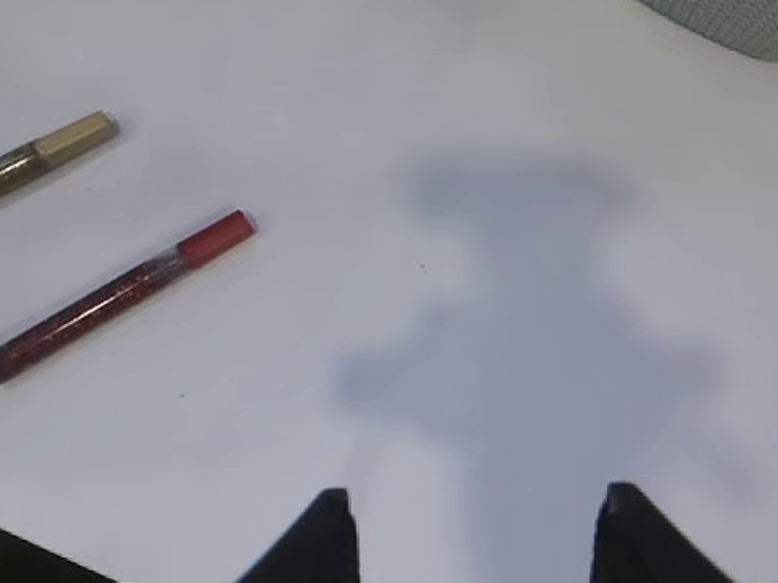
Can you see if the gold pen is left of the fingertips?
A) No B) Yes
B) Yes
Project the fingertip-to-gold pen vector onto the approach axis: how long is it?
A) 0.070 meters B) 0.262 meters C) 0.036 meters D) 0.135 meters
B) 0.262 meters
